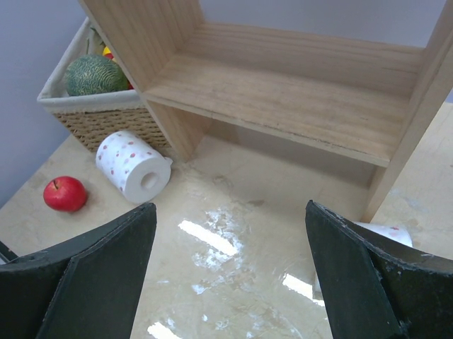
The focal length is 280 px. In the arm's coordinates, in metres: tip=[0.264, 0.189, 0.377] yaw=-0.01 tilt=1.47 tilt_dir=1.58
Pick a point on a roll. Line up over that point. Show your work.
Roll: at (137, 169)
Going straight down, the gripper lands at: (278, 308)
Offset right in the picture ≈ -0.233 m
Offset up in the picture ≈ 0.229 m
Picture right, in the arm's axes = (cos(yaw), sin(yaw)) = (cos(-0.01), sin(-0.01)) = (1.000, -0.010)
Picture up, in the arm's axes = (-sin(yaw), cos(yaw)) = (0.010, 1.000)
Move = offset right * picture right + offset up * picture up = -0.233 * (1.000, -0.010) + 0.229 * (0.010, 1.000) = (-0.231, 0.231) m
Goal = tip + move = (0.264, 0.189) + (-0.231, 0.231) = (0.033, 0.420) m
Distance to move = sqrt((-0.231)^2 + 0.231^2) = 0.327 m
Already lined up (within 0.02 m)? 0.327 >= 0.02, so no
